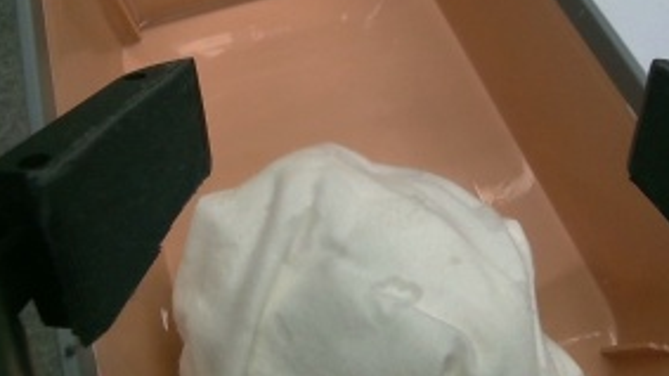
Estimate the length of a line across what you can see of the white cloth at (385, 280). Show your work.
Real size ≈ 11.3 cm
Opposite edges: (176, 280), (533, 280)
Apparent size = 533 - 176 = 357 px
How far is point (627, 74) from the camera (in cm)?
18.1
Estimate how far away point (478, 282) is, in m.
0.15
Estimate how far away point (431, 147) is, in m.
0.25
